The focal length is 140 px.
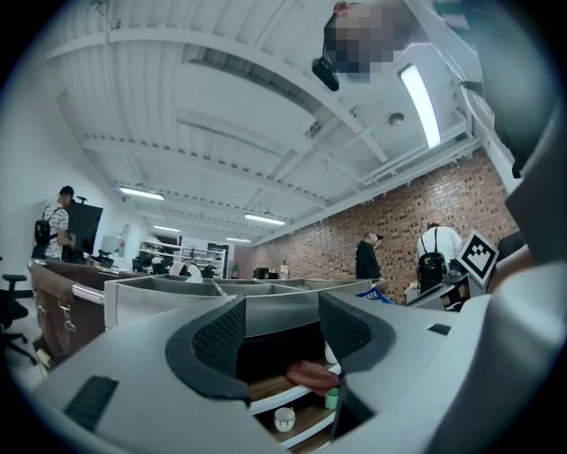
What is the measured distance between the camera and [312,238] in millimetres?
3886

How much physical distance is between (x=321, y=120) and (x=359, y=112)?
52.0 cm

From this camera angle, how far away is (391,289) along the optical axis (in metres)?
1.855

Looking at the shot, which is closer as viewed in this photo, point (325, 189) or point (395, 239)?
point (395, 239)

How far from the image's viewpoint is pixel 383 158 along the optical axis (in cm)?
177.0

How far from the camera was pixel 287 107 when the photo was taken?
3.649 feet

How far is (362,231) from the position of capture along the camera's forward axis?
259.9cm

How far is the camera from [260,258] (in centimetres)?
645.7

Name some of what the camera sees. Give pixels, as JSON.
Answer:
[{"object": "green cup", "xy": [330, 396]}, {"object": "small white cup", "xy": [284, 419]}]

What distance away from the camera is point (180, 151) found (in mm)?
1876

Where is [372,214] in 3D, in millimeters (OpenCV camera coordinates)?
(1785, -244, 2450)

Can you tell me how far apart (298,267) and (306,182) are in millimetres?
2608

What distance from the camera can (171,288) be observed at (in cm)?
33.3

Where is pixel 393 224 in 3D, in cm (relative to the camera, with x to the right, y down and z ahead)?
(197.1, -3.8, 204.3)

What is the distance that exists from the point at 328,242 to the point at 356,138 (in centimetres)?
247.5

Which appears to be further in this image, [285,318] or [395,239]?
[395,239]

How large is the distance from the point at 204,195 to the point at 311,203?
9.505ft

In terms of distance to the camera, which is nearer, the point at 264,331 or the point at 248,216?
the point at 264,331
